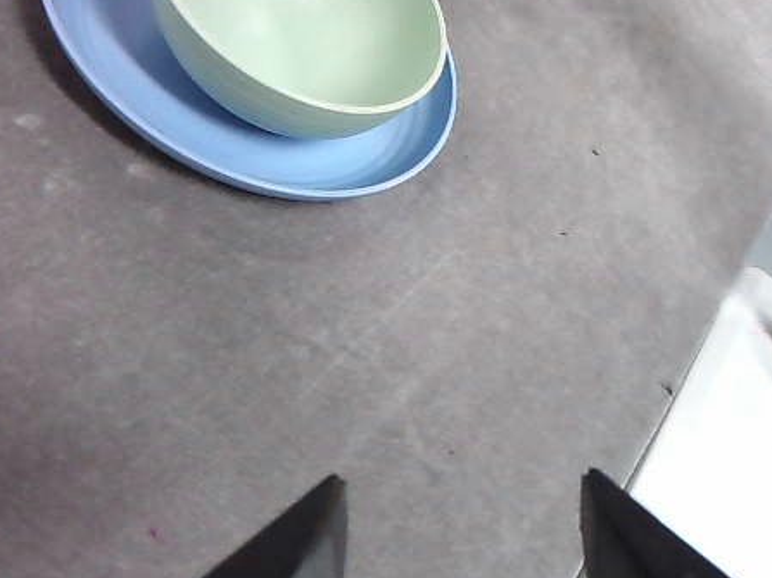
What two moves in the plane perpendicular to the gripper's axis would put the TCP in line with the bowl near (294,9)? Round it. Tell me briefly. Move 9 cm left and 7 cm up.
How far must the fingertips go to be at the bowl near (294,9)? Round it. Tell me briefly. The bowl near (294,9) sits 36 cm from the gripper's fingertips.
